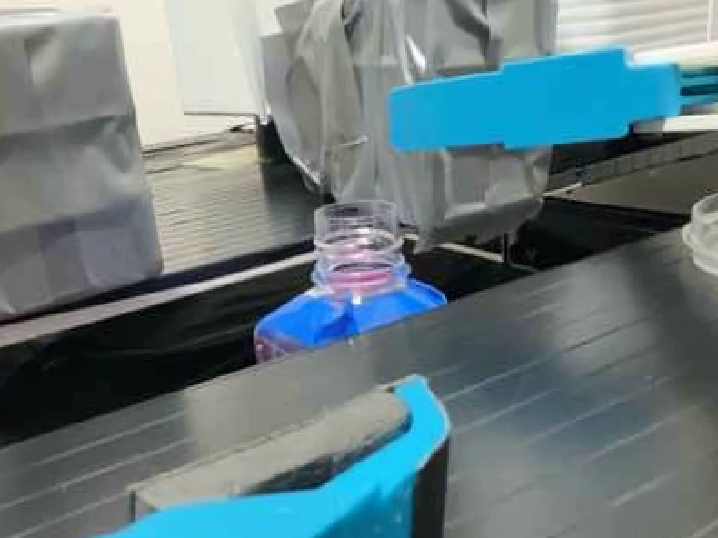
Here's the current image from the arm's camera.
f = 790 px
Operator: what depth is the point at column 538, row 169 at
A rough figure will do.
Robot: approximately 0.44 m
Operator: Estimate the camera's range to the point at column 111, row 182. A rough figure will do.
Robot: approximately 0.34 m
Operator: Looking at this photo, what's the depth of the point at column 113, row 518? A rough figure will do.
Robot: approximately 0.18 m
Operator: how far away is the point at column 633, row 20 from the point at column 111, row 182
A rough figure will do.
Robot: approximately 0.29 m
